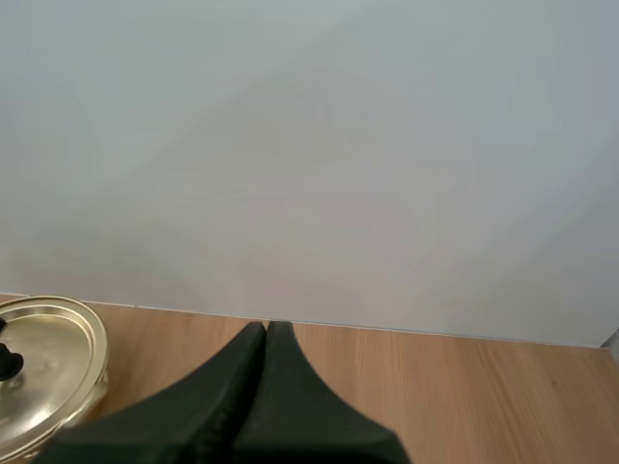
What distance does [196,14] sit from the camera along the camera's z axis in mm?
259

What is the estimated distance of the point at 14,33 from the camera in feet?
0.910

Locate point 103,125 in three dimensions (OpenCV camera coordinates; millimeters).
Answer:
(-175, -90, 323)

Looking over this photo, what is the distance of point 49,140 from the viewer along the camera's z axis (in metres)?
0.337

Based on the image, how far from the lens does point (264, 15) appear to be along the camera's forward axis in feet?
0.840

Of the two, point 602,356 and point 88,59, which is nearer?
point 88,59

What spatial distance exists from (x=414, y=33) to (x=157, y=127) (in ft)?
0.701

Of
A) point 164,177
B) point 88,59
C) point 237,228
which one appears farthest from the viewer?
point 237,228

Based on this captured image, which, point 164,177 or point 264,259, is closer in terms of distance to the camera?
point 164,177

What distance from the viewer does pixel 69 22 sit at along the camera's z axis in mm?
269

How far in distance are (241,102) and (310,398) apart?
26.9 cm

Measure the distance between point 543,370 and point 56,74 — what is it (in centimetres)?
58.8

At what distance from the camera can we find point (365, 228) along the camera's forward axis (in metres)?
0.377

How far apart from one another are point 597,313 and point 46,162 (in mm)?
610

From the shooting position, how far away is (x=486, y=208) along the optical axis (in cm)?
34.9

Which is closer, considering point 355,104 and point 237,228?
point 355,104

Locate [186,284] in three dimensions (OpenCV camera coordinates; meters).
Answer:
(-0.148, 0.063, 0.460)

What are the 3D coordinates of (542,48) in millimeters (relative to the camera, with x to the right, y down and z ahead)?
(158, -124, 256)

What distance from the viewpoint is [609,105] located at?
27.8 centimetres

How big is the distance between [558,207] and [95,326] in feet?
1.514

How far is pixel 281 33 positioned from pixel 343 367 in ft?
1.171

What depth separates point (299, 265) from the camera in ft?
1.386

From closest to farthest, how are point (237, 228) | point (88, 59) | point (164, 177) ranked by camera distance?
1. point (88, 59)
2. point (164, 177)
3. point (237, 228)
